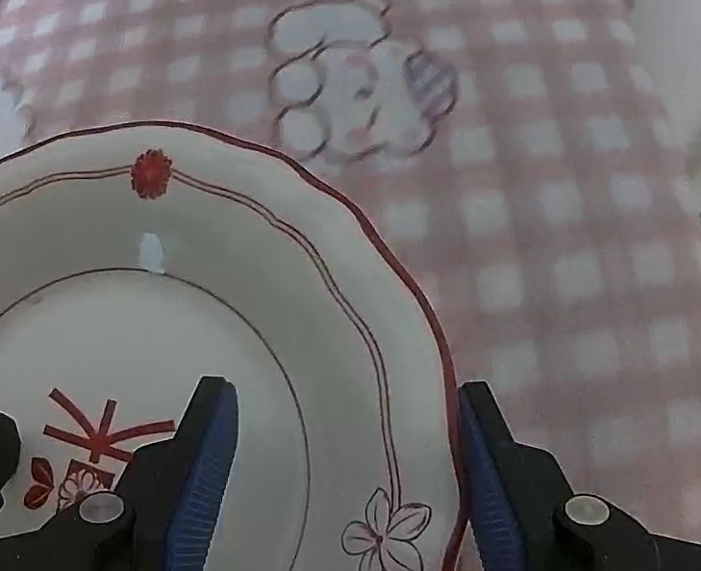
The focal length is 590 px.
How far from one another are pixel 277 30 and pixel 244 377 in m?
0.13

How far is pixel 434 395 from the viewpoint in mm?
113

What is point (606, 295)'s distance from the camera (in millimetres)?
159

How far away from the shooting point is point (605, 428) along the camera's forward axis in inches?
5.71

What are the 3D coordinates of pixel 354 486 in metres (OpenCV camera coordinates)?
(0.001, 0.041, 0.117)

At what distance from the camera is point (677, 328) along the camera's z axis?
15.3 cm

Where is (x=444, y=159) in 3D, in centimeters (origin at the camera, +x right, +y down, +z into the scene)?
(2.9, -3.9, 17.9)

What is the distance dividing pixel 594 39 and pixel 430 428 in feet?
0.54

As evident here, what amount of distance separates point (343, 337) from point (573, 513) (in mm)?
63

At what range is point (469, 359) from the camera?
15.6 cm

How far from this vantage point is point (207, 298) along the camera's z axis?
0.15 m

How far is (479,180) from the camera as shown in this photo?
17.6cm

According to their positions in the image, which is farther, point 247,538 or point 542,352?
point 542,352

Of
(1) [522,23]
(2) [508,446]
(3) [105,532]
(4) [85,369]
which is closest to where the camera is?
(3) [105,532]

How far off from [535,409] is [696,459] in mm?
50

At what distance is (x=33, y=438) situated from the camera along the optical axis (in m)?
0.14

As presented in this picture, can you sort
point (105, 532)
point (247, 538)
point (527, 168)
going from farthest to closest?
point (527, 168)
point (247, 538)
point (105, 532)

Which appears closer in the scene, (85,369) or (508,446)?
(508,446)

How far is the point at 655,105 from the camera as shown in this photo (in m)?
0.18

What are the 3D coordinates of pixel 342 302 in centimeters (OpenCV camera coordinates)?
(-0.2, 0.4, 12.6)

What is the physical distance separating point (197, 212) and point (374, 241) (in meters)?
0.05
